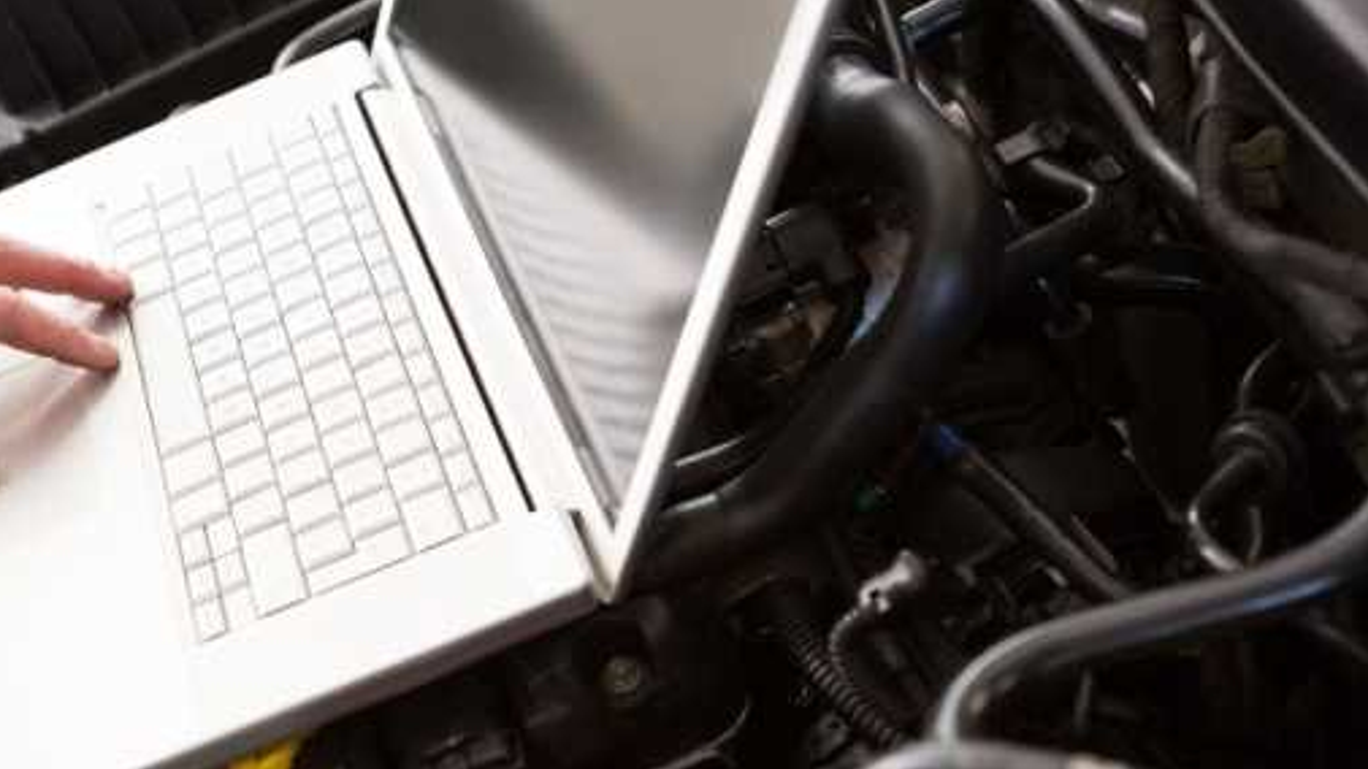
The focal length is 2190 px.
[INFO] nearer to lens (the laptop key at 169,375 / the curved coolant hose at 884,345): The curved coolant hose.
[INFO] the laptop keyboard depth from viewpoint: 84 cm.
